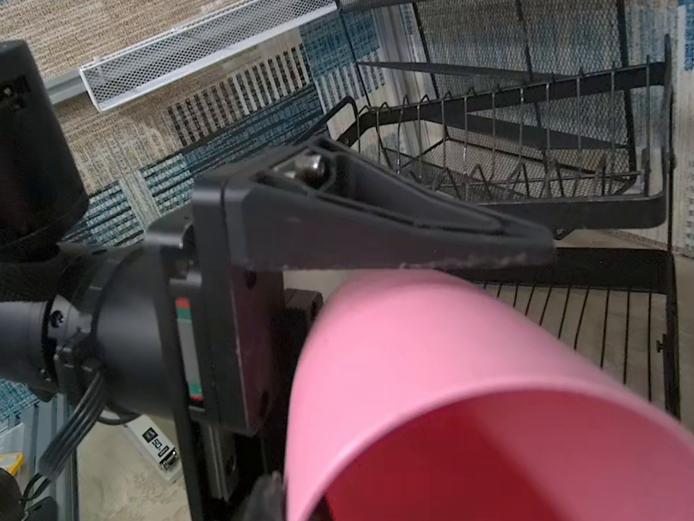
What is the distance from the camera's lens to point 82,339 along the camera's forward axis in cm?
14.9

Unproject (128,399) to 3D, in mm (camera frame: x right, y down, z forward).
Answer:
(-74, 43, 153)

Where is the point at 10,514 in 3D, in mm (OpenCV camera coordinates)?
(-317, 222, 418)

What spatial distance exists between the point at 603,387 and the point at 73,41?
728 millimetres

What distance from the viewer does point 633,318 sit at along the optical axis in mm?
529

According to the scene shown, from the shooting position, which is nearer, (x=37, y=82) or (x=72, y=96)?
(x=37, y=82)

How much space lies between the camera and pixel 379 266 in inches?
4.89

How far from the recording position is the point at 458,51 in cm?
73.7

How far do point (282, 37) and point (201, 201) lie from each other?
717 millimetres

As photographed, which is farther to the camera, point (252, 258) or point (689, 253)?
point (689, 253)

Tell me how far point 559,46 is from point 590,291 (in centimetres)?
27.4

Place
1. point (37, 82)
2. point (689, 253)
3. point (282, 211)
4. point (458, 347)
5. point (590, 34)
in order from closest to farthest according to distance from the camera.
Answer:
point (458, 347)
point (282, 211)
point (37, 82)
point (590, 34)
point (689, 253)

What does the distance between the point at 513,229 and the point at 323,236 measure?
5.5cm

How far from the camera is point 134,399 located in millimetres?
152

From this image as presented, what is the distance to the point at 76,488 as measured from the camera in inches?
22.41

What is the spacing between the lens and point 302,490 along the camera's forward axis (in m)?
0.079

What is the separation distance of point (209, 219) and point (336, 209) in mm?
33

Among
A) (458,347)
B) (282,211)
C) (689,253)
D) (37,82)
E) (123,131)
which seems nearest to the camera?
(458,347)

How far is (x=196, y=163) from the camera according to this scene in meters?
0.742

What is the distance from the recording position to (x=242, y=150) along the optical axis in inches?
30.50

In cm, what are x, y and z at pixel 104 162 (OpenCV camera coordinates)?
(-36.8, -13.9, 66.9)

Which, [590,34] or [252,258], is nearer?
[252,258]

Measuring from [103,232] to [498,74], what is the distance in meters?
0.615
